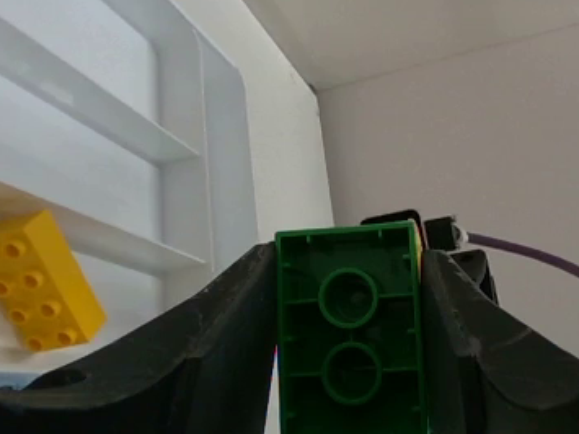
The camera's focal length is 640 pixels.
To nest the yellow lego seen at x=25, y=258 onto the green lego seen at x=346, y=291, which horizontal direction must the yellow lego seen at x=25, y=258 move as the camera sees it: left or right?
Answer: right
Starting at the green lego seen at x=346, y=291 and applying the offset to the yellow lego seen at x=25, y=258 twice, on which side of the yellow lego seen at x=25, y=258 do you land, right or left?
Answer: left
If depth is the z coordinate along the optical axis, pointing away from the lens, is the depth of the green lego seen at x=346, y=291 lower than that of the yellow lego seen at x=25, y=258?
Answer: yes
